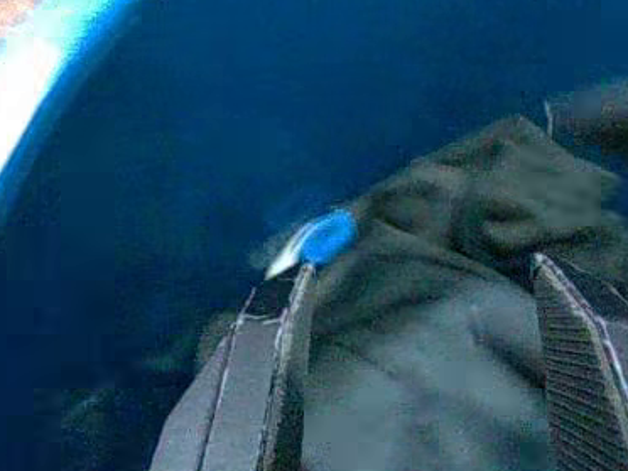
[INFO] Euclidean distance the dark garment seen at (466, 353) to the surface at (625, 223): 10.6 cm.
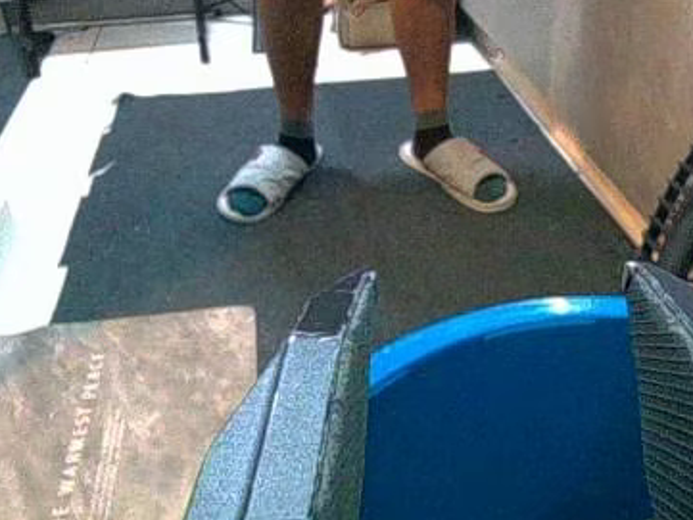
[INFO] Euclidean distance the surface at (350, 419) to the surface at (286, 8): 122.6 cm.
